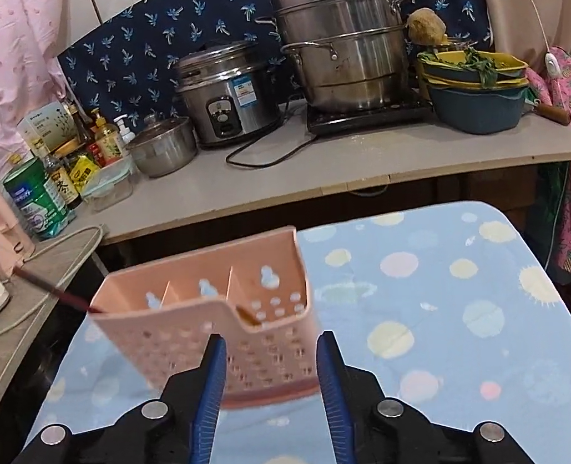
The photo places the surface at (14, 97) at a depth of 795 millimeters.
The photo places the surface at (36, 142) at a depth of 787 millimeters.
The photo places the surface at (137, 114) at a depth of 1146 millimeters.
